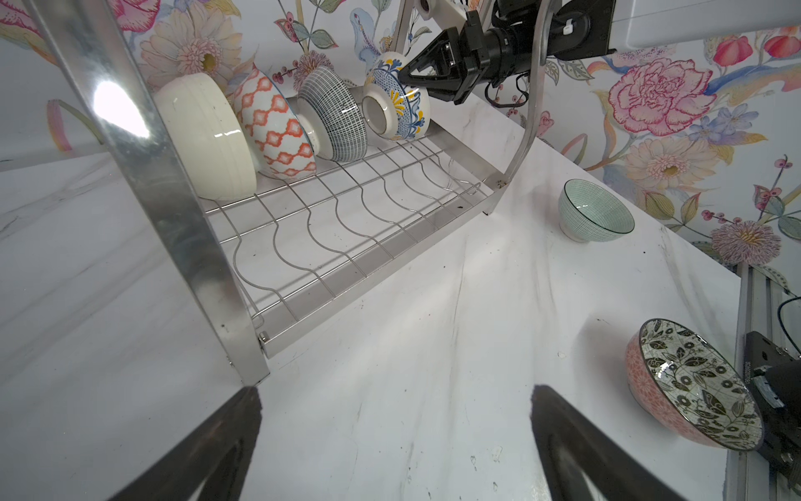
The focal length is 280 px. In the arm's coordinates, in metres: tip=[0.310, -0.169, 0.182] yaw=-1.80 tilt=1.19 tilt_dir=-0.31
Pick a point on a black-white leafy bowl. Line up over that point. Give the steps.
Black-white leafy bowl: pixel (693, 386)
Going straight down, the gripper lands at: (349, 465)
Error right in the image ~ 0.380 m
Error up in the image ~ 0.067 m
Image right, in the arm's axes = (cos(yaw), sin(yaw)) = (cos(-1.80), sin(-1.80)) = (-0.227, -0.974)
Image up, in the arm's axes = (-sin(yaw), cos(yaw)) = (0.974, -0.227)
Move = error right * image right + error up * image up = 0.380 * (-0.227, -0.974) + 0.067 * (0.974, -0.227) = (-0.021, -0.385) m
Target = tip + move = (0.310, -0.169) + (-0.021, -0.385) = (0.289, -0.554) m
Distance to move = sqrt((-0.021)**2 + (-0.385)**2) = 0.386 m
Lined up before the move (within 0.02 m)? 0.386 >= 0.02, so no
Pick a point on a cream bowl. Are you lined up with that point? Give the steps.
Cream bowl: pixel (207, 135)
Going straight down, the gripper lands at: (349, 465)
Error right in the image ~ -0.149 m
Error up in the image ~ 0.200 m
Image right, in the arm's axes = (cos(yaw), sin(yaw)) = (cos(-1.80), sin(-1.80)) = (-0.227, -0.974)
Image up, in the arm's axes = (-sin(yaw), cos(yaw)) = (0.974, -0.227)
Move = error right * image right + error up * image up = -0.149 * (-0.227, -0.974) + 0.200 * (0.974, -0.227) = (0.229, 0.100) m
Target = tip + move = (0.310, -0.169) + (0.229, 0.100) = (0.539, -0.069) m
Distance to move = sqrt(0.229**2 + 0.100**2) = 0.250 m
Lined up (within 0.02 m)? 0.250 >= 0.02, so no
